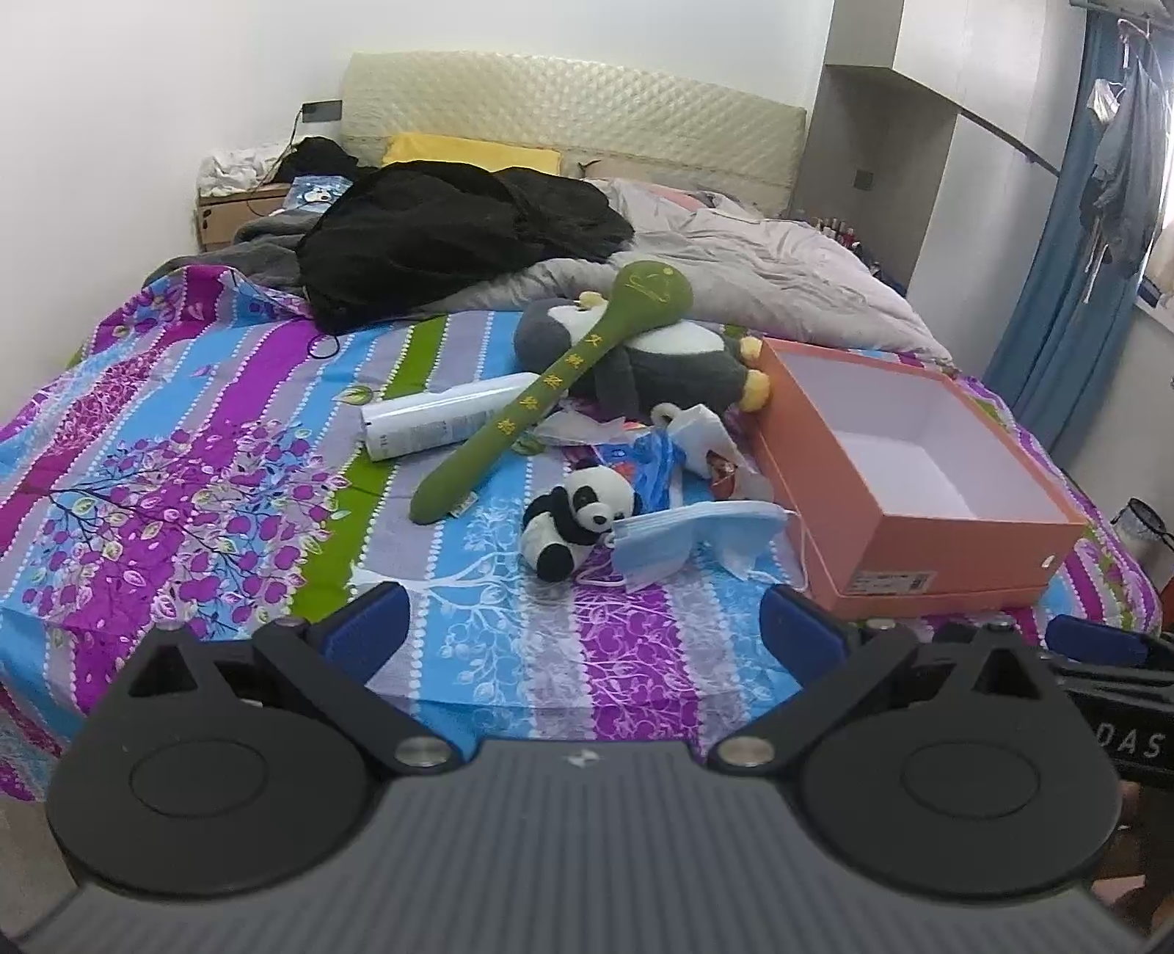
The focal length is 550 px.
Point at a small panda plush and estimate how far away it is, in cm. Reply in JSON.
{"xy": [564, 521], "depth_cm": 43.4}
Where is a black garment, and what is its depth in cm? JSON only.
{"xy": [413, 233], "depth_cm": 72.8}
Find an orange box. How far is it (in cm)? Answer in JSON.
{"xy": [878, 448], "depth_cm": 70.3}
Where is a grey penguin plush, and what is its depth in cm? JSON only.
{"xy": [687, 365], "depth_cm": 60.7}
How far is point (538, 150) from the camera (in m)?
1.811
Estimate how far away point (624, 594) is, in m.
0.441
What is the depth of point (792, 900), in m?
0.036
